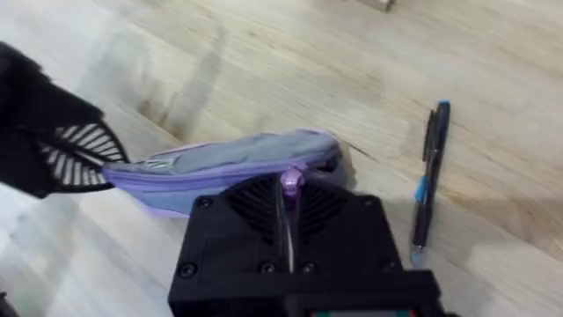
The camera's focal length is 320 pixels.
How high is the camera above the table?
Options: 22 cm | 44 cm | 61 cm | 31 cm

31 cm

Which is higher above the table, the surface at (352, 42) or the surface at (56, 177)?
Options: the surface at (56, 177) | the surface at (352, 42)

the surface at (56, 177)

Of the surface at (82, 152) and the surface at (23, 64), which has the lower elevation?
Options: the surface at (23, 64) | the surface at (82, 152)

the surface at (82, 152)

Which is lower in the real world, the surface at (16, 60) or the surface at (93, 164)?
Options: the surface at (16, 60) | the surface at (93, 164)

the surface at (93, 164)

